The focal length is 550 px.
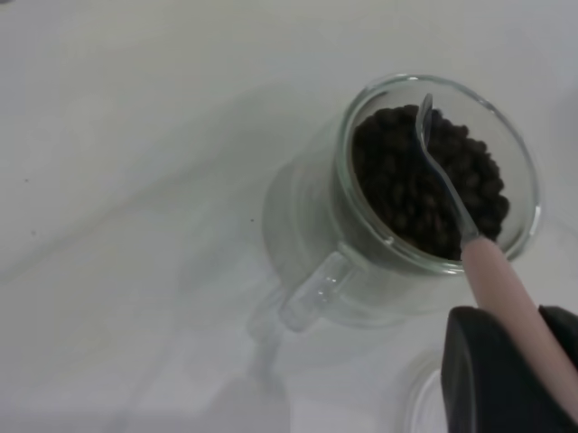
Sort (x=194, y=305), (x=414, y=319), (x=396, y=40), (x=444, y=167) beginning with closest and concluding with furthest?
(x=444, y=167) → (x=194, y=305) → (x=414, y=319) → (x=396, y=40)

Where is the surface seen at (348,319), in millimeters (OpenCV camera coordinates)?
(26, 47, 270)

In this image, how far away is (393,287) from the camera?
0.283m

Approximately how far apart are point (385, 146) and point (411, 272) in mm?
53

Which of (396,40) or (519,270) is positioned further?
(396,40)

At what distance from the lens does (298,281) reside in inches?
10.66

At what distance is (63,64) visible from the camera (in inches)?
11.08

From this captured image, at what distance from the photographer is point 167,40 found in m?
0.303

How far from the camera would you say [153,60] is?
296 mm

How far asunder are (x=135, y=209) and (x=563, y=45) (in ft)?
1.021

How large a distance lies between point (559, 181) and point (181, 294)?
0.236 m

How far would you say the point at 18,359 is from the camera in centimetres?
22.7

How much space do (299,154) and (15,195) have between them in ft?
0.453

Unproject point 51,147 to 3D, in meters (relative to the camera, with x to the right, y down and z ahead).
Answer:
(-0.115, -0.036, 0.263)

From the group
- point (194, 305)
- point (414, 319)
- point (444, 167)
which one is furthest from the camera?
point (414, 319)

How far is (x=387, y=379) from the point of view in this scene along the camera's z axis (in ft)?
0.867

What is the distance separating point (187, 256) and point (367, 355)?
98 mm

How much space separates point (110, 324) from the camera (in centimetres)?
24.1

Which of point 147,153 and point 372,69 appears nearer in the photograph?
point 147,153

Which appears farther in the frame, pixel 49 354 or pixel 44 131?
pixel 44 131

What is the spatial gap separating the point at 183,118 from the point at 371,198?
121mm

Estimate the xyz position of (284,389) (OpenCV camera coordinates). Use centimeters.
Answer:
(-0.5, 7.5, 25.0)

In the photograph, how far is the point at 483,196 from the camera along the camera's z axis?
0.227 metres
